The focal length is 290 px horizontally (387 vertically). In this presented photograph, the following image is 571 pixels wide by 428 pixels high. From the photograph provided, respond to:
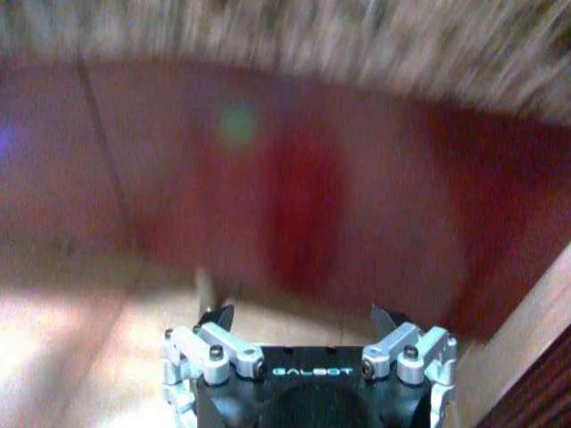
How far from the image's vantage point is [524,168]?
1.289 ft

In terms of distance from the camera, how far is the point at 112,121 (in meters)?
0.474

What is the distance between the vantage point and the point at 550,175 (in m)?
0.392

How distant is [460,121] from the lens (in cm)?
37.6

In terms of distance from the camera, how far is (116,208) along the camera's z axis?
576 mm

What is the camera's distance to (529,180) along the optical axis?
400 mm

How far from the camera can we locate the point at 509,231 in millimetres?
416
